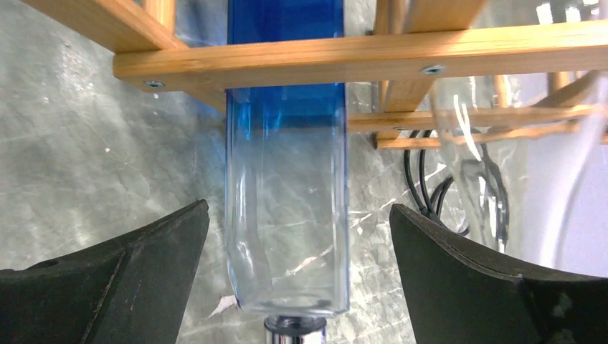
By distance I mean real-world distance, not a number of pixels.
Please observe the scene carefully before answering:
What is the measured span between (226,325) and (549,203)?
0.21m

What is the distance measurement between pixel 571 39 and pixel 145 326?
156mm

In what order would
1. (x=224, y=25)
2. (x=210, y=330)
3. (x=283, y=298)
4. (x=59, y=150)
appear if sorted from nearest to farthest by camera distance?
1. (x=283, y=298)
2. (x=59, y=150)
3. (x=210, y=330)
4. (x=224, y=25)

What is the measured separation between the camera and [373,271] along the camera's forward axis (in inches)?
12.20

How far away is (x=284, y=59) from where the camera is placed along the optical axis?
103 mm

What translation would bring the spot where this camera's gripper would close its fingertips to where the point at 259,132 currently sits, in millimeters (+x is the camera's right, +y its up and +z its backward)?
(-18, 37, 0)

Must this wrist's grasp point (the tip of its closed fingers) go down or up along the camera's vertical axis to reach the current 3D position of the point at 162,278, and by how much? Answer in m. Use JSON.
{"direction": "down", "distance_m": 0.018}

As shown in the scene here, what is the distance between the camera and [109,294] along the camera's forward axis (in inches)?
3.06

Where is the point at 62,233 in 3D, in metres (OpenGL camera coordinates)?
(-0.134, -0.034, -0.166)

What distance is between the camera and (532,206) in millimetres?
150

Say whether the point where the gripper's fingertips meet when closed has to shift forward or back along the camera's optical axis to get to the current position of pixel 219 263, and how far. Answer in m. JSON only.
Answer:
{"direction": "forward", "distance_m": 0.067}

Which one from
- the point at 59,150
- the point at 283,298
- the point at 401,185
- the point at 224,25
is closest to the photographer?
the point at 283,298

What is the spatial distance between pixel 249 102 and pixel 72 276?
0.10 meters

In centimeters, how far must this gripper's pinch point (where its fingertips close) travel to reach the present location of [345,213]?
2.3

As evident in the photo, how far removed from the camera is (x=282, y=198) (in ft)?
0.49

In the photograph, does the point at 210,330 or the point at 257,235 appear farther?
the point at 210,330

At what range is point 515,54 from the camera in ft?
0.31

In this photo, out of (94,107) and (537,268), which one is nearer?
(537,268)

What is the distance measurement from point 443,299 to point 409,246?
1.24 inches

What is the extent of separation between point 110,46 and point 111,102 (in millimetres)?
91

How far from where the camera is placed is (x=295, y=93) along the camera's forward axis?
0.15m

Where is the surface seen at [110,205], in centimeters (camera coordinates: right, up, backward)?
(-11.6, -2.0, -18.0)

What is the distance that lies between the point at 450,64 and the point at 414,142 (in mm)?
205

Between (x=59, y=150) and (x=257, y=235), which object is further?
(x=59, y=150)

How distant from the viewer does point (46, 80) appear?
16.6 cm

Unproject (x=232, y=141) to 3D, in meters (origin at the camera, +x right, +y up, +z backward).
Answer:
(-0.037, 0.014, -0.149)

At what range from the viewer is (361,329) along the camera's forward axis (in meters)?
0.29
